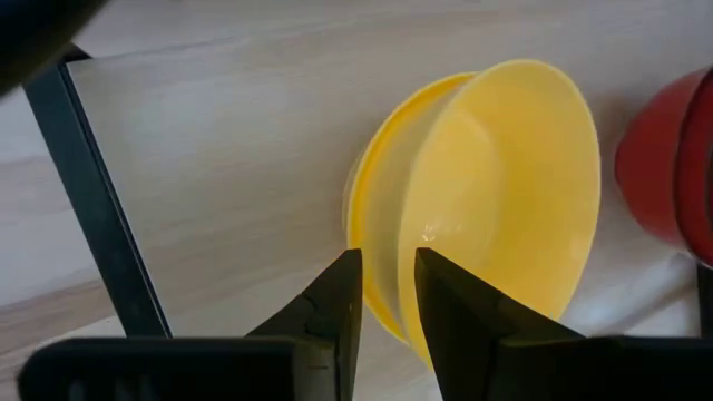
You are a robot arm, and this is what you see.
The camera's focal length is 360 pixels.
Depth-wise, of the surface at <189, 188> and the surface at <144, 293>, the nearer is the surface at <144, 293>.
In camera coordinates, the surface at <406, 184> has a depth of 11.2 centimeters.
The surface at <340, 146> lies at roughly 16.8 centimeters from the camera.
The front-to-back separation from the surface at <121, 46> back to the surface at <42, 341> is 12.9 centimeters.
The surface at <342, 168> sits 17.0 centimeters from the camera.
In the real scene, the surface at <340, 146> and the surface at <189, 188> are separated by 6.7 centimeters, point to point.
